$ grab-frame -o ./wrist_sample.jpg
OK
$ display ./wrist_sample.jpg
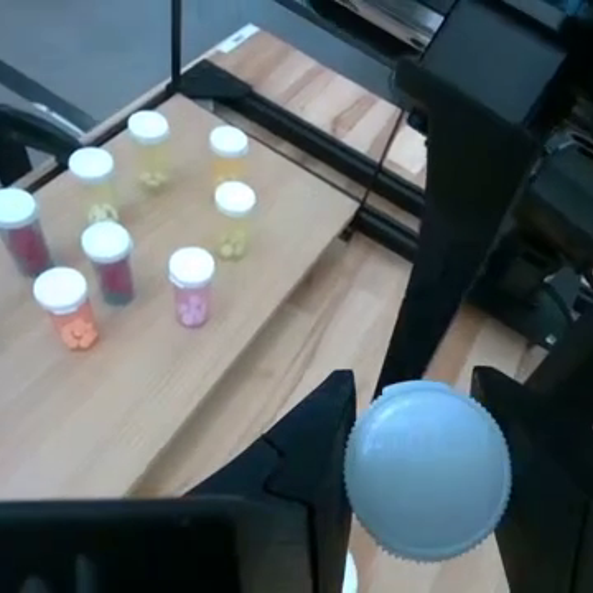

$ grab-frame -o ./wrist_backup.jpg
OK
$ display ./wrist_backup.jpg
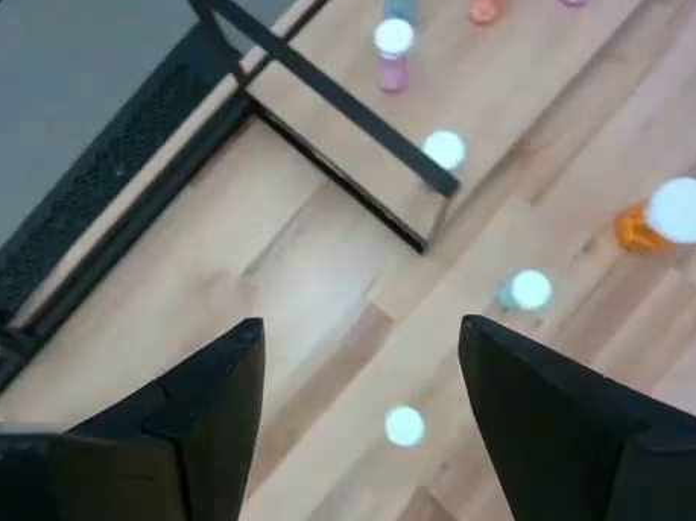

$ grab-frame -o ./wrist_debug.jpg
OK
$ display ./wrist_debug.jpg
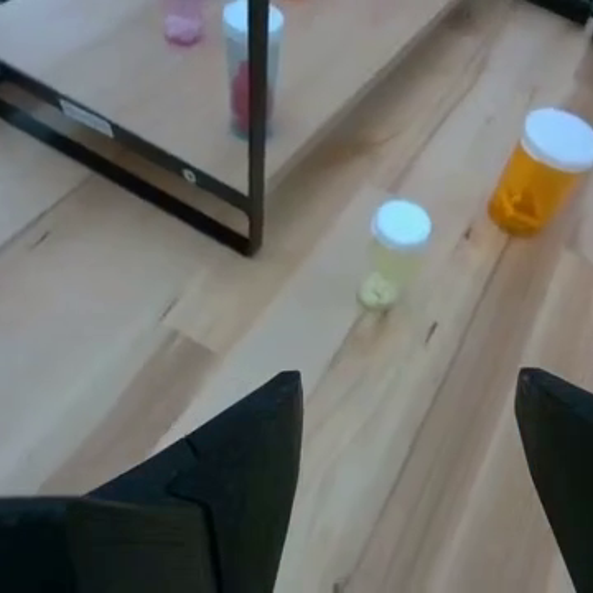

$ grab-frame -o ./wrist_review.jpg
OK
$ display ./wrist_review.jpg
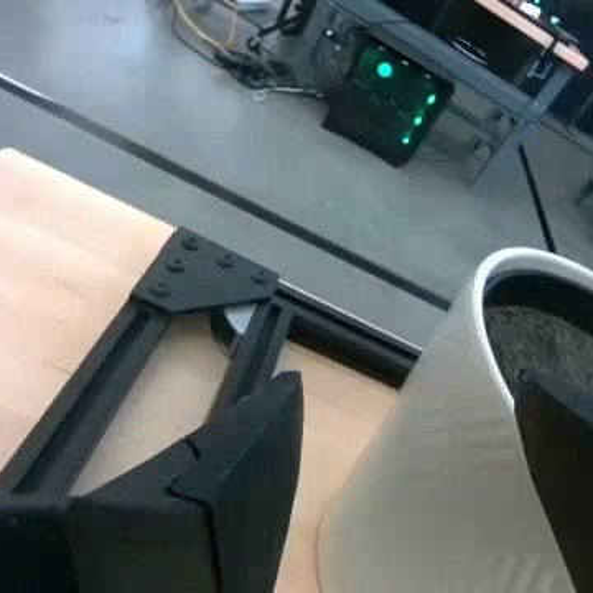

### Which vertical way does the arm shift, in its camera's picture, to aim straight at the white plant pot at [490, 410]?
Go down.

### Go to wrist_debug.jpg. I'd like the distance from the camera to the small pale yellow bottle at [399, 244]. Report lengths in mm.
Roughly 238 mm.

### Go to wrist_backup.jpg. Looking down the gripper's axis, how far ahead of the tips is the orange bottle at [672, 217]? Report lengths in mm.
About 225 mm along the axis.

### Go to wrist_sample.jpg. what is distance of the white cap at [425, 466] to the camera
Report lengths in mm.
Roughly 81 mm.

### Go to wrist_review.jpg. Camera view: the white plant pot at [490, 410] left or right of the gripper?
Right, that's it.

